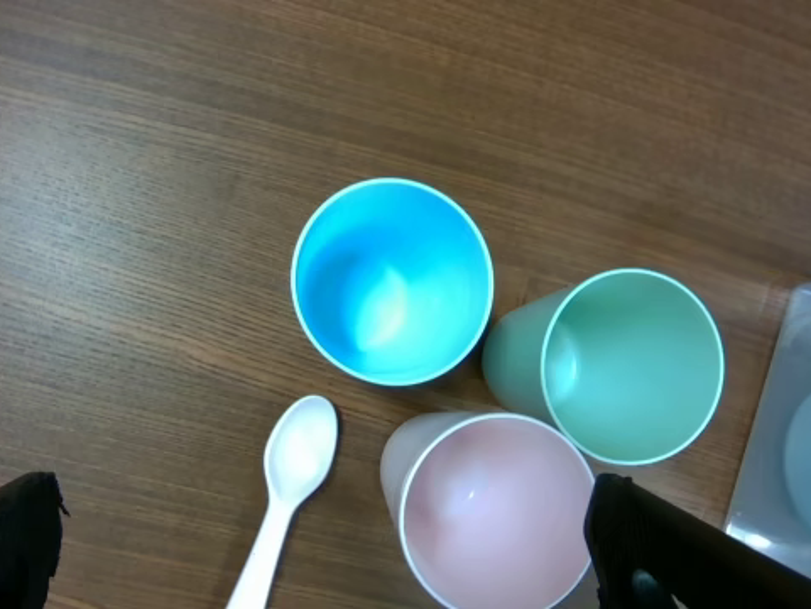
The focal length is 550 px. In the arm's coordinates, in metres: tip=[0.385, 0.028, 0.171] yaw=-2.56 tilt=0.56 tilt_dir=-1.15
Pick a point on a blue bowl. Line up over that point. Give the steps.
Blue bowl: pixel (391, 259)
Where the gripper would land: (287, 409)
Gap right in the image ≈ 0.052 m
Gap up in the image ≈ 0.075 m
Image right, in the arm's axes = (cos(yaw), sin(yaw)) = (cos(-2.56), sin(-2.56)) = (-0.836, -0.549)
Image up, in the arm's axes = (-sin(yaw), cos(yaw)) = (0.549, -0.836)
Move = gap right · image right + gap up · image up = 0.052 · (-0.836, -0.549) + 0.075 · (0.549, -0.836) = (-0.002, -0.091) m
Goal = tip + move = (0.385, 0.028) + (-0.002, -0.091) = (0.383, -0.063) m
Distance to move = √((-0.002)² + (-0.091)²) = 0.091 m
Lined up before the move (within 0.02 m)? 0.091 ≥ 0.02, so no
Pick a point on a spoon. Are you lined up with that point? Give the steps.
Spoon: pixel (301, 445)
Where the gripper would land: (287, 409)
Gap right in the image ≈ 0.008 m
Gap up in the image ≈ -0.017 m
Image right, in the arm's axes = (cos(yaw), sin(yaw)) = (cos(-2.56), sin(-2.56)) = (-0.836, -0.549)
Image up, in the arm's axes = (-sin(yaw), cos(yaw)) = (0.549, -0.836)
Move = gap right · image right + gap up · image up = 0.008 · (-0.836, -0.549) + (-0.017) · (0.549, -0.836) = (-0.016, 0.010) m
Goal = tip + move = (0.385, 0.028) + (-0.016, 0.010) = (0.369, 0.038) m
Distance to move = √((-0.016)² + 0.010²) = 0.019 m
Lined up (within 0.02 m)? 0.019 < 0.02, so yes
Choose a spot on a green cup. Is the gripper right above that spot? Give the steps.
Green cup: pixel (605, 354)
Where the gripper would land: (287, 409)
Gap right in the image ≈ 0.160 m
Gap up in the image ≈ 0.028 m
Image right, in the arm's axes = (cos(yaw), sin(yaw)) = (cos(-2.56), sin(-2.56)) = (-0.836, -0.549)
Image up, in the arm's axes = (-sin(yaw), cos(yaw)) = (0.549, -0.836)
Move = gap right · image right + gap up · image up = 0.160 · (-0.836, -0.549) + 0.028 · (0.549, -0.836) = (-0.118, -0.111) m
Goal = tip + move = (0.385, 0.028) + (-0.118, -0.111) = (0.267, -0.083) m
Distance to move = √((-0.118)² + (-0.111)²) = 0.162 m
Lined up (within 0.02 m)? 0.162 ≥ 0.02, so no
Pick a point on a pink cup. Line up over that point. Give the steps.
Pink cup: pixel (485, 474)
Where the gripper would land: (287, 409)
Gap right in the image ≈ 0.093 m
Gap up in the image ≈ -0.029 m
Image right, in the arm's axes = (cos(yaw), sin(yaw)) = (cos(-2.56), sin(-2.56)) = (-0.836, -0.549)
Image up, in the arm's axes = (-sin(yaw), cos(yaw)) = (0.549, -0.836)
Move = gap right · image right + gap up · image up = 0.093 · (-0.836, -0.549) + (-0.029) · (0.549, -0.836) = (-0.094, -0.027) m
Goal = tip + move = (0.385, 0.028) + (-0.094, -0.027) = (0.291, 0.001) m
Distance to move = √((-0.094)² + (-0.027)²) = 0.098 m
Lined up before the move (within 0.02 m)? 0.098 ≥ 0.02, so no
